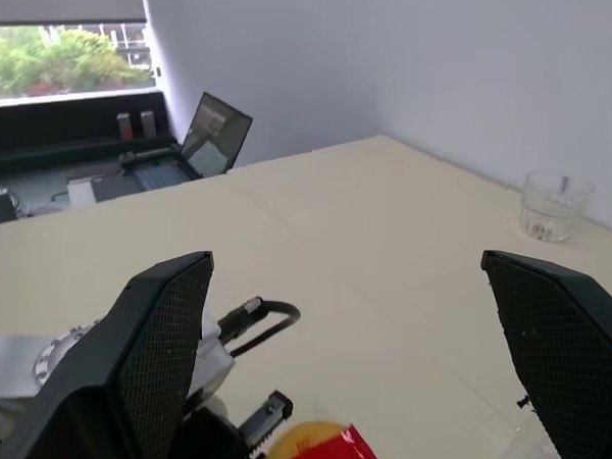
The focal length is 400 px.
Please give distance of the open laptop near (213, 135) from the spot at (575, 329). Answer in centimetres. around 98.0 cm
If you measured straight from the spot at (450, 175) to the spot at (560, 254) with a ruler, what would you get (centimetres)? around 27.2 cm
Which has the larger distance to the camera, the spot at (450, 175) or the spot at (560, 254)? the spot at (450, 175)
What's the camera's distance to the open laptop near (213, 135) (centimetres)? around 97.8 cm
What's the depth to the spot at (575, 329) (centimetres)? around 6.9 cm
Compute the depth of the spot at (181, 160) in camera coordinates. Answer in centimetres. around 104.3 cm
